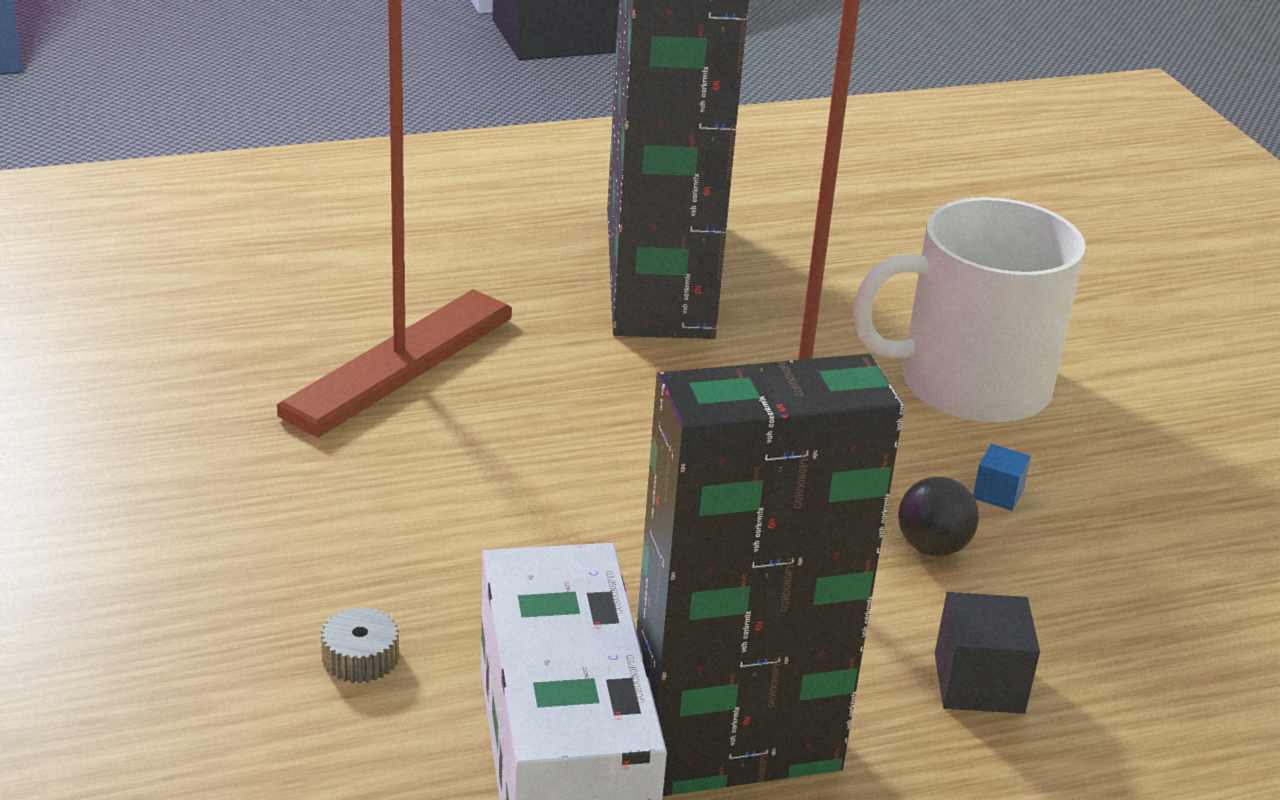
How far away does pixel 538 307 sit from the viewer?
3.642ft

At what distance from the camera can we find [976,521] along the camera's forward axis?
0.92 metres

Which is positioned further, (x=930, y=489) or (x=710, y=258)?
(x=710, y=258)

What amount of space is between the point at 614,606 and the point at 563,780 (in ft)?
0.30

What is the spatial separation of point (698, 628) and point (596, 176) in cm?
57.2

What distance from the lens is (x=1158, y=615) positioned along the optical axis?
0.91 m

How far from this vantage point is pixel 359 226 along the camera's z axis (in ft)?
3.87

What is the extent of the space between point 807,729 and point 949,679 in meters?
0.08

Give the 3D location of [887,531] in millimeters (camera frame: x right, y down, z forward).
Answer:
(126, 67, 950)

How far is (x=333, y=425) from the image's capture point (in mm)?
991

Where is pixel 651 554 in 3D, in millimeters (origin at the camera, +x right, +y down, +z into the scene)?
(5, 61, 743)

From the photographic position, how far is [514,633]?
2.505ft

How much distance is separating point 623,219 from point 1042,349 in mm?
241

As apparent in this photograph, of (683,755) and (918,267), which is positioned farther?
(918,267)

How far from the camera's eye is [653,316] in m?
1.08

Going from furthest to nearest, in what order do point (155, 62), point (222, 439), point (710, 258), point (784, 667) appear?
point (155, 62)
point (710, 258)
point (222, 439)
point (784, 667)

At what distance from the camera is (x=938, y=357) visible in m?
1.03

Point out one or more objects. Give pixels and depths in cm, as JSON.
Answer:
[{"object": "ball", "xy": [938, 516], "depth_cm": 91.0}, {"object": "gear", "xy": [360, 644], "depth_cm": 83.3}]
